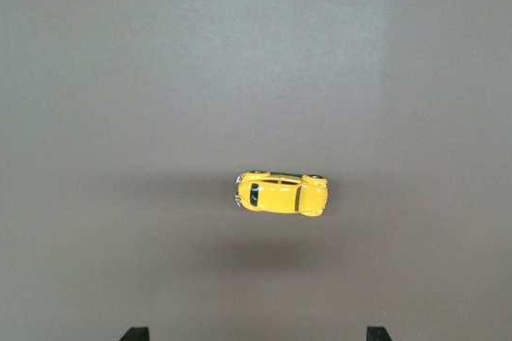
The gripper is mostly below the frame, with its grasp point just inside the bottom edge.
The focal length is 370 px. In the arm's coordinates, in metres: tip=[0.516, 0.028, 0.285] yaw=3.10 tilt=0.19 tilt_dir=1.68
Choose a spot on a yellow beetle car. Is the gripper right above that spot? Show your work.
Yellow beetle car: at (261, 191)
Going straight down, the gripper lands at: (266, 188)
Gap right in the picture ≈ -0.005 m
Gap up in the picture ≈ -0.003 m
Picture right, in the arm's axes = (cos(yaw), sin(yaw)) = (cos(3.10), sin(3.10)) = (-0.999, 0.042)
Picture up, in the arm's axes = (-sin(yaw), cos(yaw)) = (-0.042, -0.999)
Move = gap right · picture right + gap up · picture up = -0.005 · (-0.999, 0.042) + (-0.003) · (-0.042, -0.999) = (0.005, 0.003) m
Goal = tip + move = (0.516, 0.028) + (0.005, 0.003) = (0.521, 0.031) m
Length of the move = √(0.005² + 0.003²) = 0.006 m
Lined up (within 0.02 m)? 0.006 < 0.02, so yes
